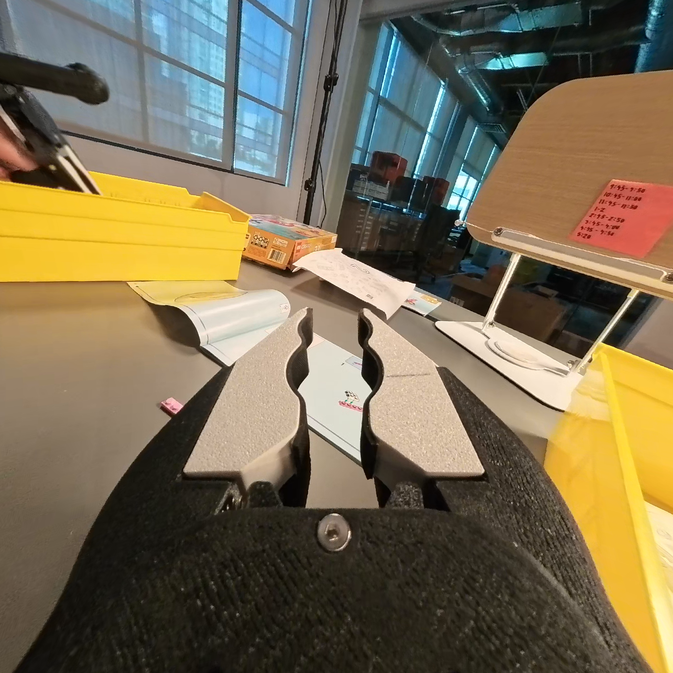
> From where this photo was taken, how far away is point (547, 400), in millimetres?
343
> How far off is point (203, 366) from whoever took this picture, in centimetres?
25.7
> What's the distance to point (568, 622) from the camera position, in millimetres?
40
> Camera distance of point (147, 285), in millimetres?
371
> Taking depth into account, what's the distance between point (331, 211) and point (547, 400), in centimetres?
384.8
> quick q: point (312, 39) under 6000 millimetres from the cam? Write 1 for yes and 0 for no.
1
